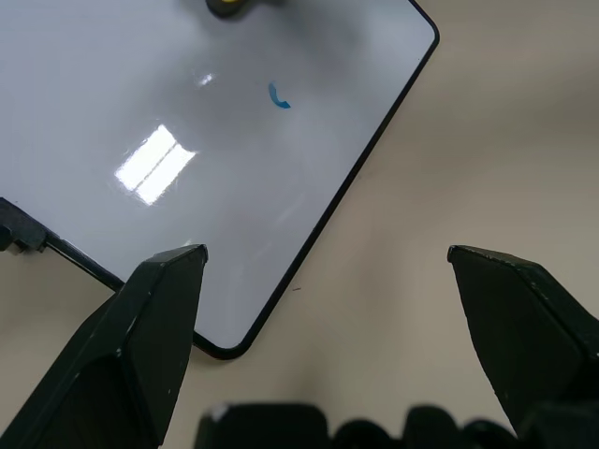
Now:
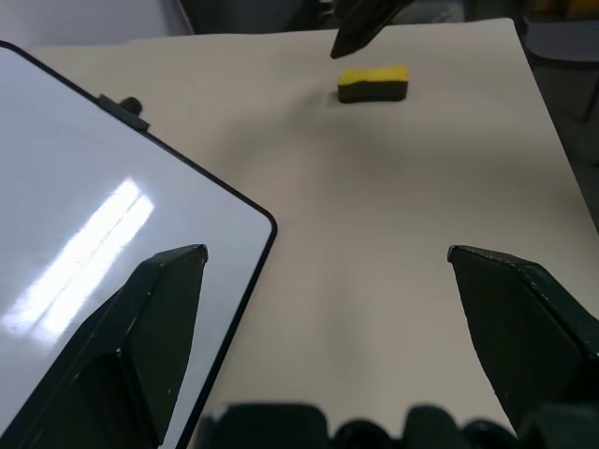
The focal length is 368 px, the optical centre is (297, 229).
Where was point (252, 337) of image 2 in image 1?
[412, 110]
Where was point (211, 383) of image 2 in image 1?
[383, 130]
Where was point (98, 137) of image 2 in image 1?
out of view
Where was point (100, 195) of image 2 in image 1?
out of view
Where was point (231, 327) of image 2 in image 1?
[399, 98]
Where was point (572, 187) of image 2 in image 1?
out of view
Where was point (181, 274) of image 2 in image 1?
on the gripper
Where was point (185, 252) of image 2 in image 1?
on the gripper
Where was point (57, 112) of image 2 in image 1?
out of view
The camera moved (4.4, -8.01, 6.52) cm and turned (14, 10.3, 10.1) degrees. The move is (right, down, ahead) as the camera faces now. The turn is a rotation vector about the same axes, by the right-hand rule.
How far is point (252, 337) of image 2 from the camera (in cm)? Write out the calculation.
Same point in image 1: (412, 110)
Lens distortion: small
Corrected for the turn = (412, 110) rotated by (-14, -10.3, -10.1) degrees = (326, 195)
Parallax in y = 195 − 337 = -142 px
Pixels from centre = 195 − 229 = -34 px
Depth = (focal length × move down − pixels from centre × move ahead) / parallax = (368 × (-8.01) − (-34) × 6.52) / (-142) = (-2947.68 − (-221.68)) / (-142) = -2726 / (-142) = 19.2 cm
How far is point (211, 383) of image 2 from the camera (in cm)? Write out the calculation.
Same point in image 1: (383, 130)
Lens distortion: small
Corrected for the turn = (383, 130) rotated by (-14, -10.3, -10.1) degrees = (304, 216)
Parallax in y = 216 − 383 = -167 px
Pixels from centre = 216 − 229 = -13 px
Depth = (focal length × move down − pixels from centre × move ahead) / parallax = (368 × (-8.01) − (-13) × 6.52) / (-167) = (-2947.68 − (-84.76)) / (-167) = -2862.92 / (-167) = 17.1 cm
